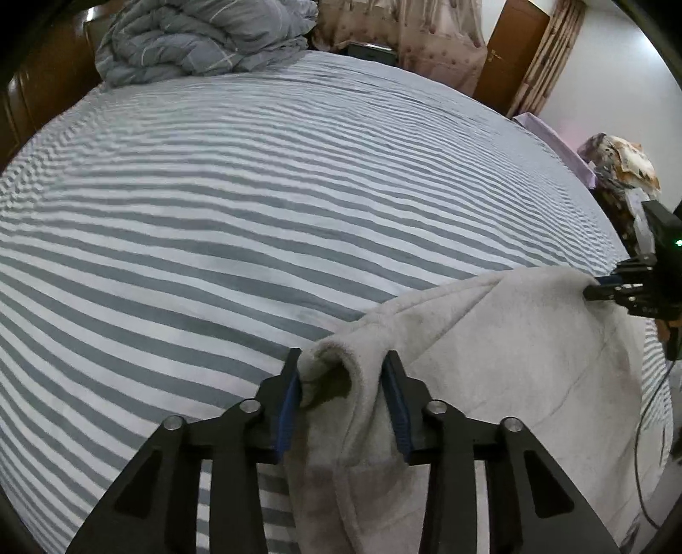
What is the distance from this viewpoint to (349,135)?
0.273 m

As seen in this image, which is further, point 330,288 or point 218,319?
point 330,288

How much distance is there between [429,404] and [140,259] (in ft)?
0.594

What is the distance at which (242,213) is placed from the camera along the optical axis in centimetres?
17.2

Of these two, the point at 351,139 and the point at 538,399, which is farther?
the point at 351,139

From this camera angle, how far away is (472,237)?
0.220 m

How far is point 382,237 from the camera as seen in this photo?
18.9cm

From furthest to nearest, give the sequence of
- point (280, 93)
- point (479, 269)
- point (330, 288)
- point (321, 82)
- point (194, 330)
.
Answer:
point (321, 82)
point (280, 93)
point (479, 269)
point (330, 288)
point (194, 330)

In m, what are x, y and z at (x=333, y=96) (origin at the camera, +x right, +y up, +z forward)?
(-0.014, 0.323, 0.356)

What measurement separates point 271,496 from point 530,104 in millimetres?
3810

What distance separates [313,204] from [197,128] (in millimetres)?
196

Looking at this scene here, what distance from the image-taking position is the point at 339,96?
0.363 m

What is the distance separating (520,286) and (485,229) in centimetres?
7.7

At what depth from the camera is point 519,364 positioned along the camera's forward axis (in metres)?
0.145

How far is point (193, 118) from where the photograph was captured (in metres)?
0.241

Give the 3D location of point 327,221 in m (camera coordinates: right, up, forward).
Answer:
(-0.011, 0.048, 0.184)

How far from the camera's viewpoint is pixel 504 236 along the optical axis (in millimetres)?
239

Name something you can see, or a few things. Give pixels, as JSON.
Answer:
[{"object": "rumpled grey duvet", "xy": [204, 38]}]
